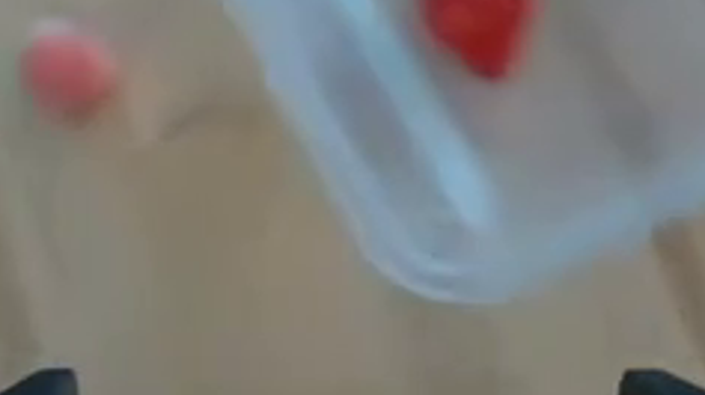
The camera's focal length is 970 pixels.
### Suppose a fan blew on the pink berry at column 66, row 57 from the side that faces away from the centre of the picture. Which way would it get pushed, left or right?
(1) left
(2) right
(2) right

### Would taping a card over the left half of the image leave the pink berry mostly uncovered?
(1) yes
(2) no
(2) no

